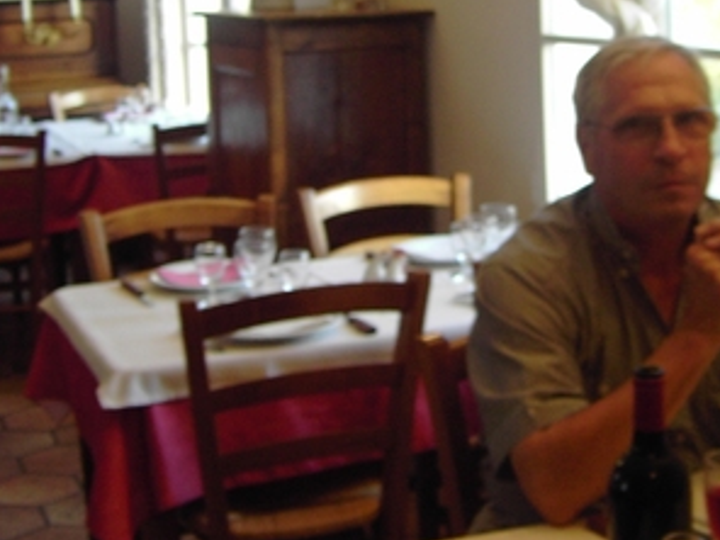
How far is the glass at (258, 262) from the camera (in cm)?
307.2
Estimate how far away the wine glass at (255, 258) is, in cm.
307.2
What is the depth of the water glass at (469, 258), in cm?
299.9
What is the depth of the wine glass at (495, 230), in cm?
308.8
